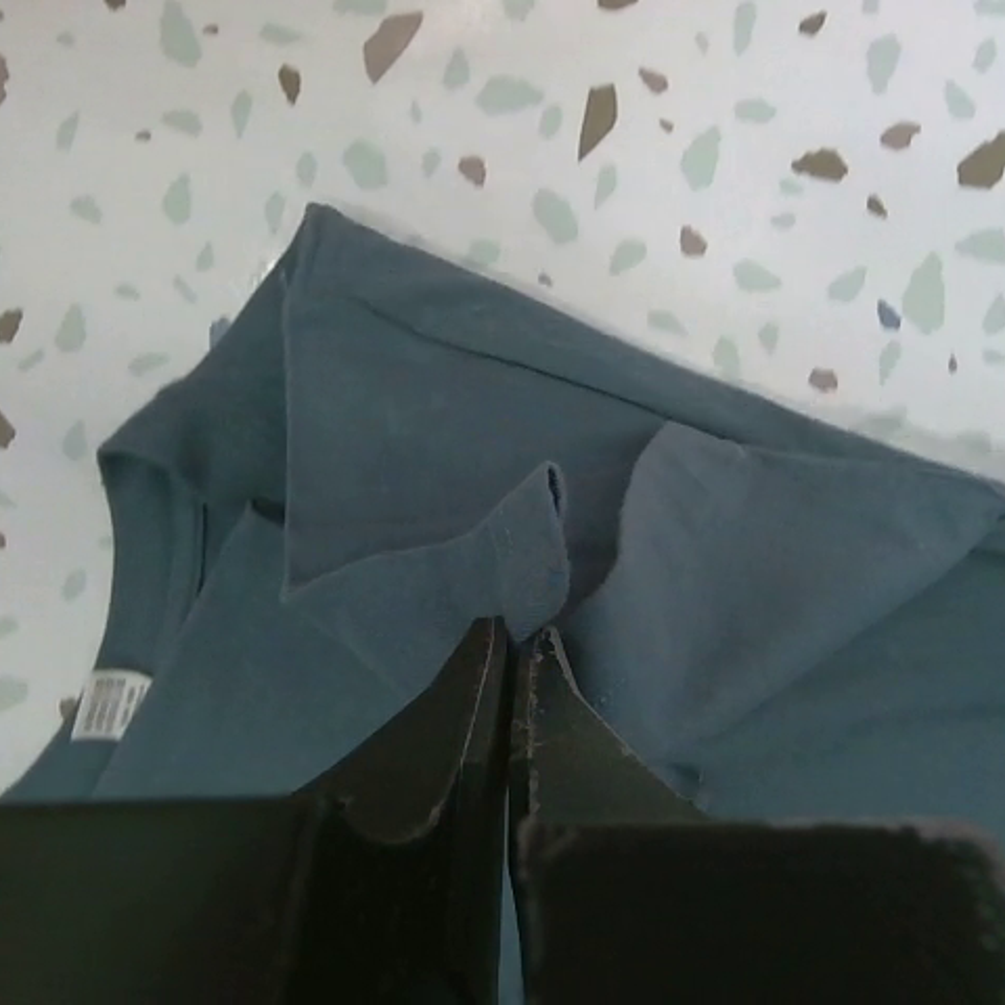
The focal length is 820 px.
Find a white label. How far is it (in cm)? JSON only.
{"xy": [103, 706], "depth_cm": 28.1}
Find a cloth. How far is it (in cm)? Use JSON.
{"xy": [756, 566], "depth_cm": 26.3}
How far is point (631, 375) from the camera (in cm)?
27.1
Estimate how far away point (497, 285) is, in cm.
27.2
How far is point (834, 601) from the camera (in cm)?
26.0
